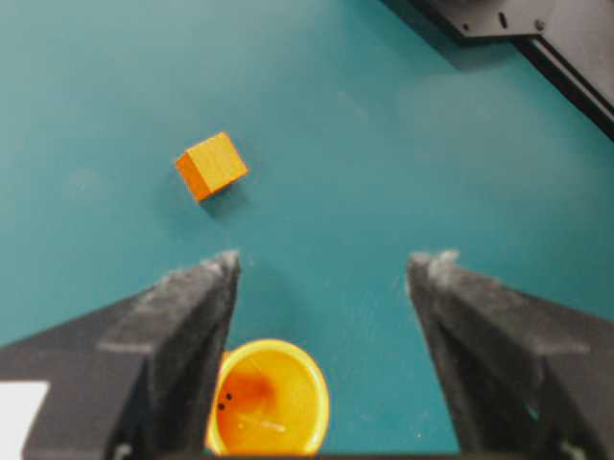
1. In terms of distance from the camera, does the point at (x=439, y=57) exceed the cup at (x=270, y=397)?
Yes
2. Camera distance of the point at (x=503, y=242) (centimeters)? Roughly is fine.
42 cm.
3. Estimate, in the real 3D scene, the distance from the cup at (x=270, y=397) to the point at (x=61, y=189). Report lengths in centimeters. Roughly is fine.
~15 cm
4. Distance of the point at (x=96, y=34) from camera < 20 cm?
No
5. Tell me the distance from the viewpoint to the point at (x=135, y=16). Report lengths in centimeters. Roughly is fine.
About 34 cm from the camera.
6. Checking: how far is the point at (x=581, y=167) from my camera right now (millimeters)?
Estimated at 453 mm.
